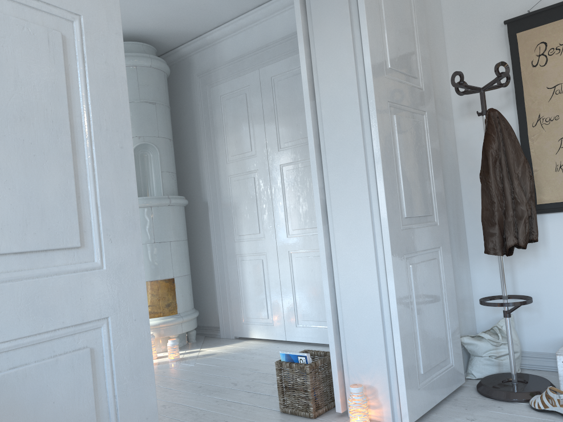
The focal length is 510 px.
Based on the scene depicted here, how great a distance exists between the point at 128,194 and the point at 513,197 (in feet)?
6.50

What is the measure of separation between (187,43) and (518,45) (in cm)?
301

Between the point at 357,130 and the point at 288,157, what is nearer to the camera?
the point at 357,130

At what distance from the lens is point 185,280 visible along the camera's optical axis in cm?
448

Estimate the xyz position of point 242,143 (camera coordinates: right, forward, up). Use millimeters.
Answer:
(-342, 4468, 590)

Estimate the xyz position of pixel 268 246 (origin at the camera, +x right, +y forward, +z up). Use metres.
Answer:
(-0.11, 4.31, -0.30)

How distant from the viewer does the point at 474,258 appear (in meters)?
3.14

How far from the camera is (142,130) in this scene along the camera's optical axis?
14.4 feet

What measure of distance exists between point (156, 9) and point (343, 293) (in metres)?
2.93

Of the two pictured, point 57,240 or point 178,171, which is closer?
point 57,240

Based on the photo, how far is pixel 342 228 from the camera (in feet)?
7.95

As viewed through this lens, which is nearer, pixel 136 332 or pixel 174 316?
pixel 136 332

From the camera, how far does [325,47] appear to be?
8.05 feet

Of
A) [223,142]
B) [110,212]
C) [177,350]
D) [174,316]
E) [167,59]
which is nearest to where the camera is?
[110,212]

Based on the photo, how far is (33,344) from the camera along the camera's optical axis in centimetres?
102

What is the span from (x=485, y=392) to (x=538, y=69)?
1779 mm

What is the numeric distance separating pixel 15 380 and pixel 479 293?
2.78 m

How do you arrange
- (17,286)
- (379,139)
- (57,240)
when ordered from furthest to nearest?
(379,139), (57,240), (17,286)

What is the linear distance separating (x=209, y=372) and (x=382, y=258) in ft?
5.94

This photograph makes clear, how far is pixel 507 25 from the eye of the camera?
9.67 ft

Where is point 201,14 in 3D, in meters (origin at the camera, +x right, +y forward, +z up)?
(-0.67, 4.27, 1.65)

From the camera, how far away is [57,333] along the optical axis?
1.07 m

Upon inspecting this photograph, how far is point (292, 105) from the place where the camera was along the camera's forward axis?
4.10m
